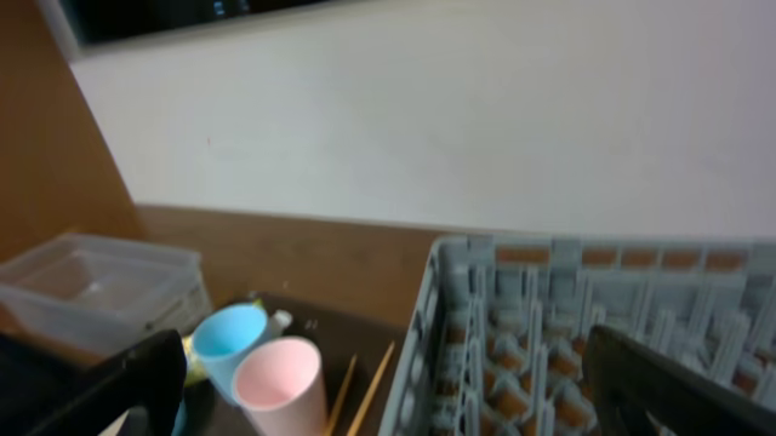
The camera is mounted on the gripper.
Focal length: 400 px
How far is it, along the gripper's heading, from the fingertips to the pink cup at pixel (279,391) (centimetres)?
19.6 centimetres.
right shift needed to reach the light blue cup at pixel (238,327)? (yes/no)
No.
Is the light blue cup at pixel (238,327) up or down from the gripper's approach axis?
Down.
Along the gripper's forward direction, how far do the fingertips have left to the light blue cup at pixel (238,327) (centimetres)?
26.9 centimetres.
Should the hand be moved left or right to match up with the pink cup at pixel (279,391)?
Left.
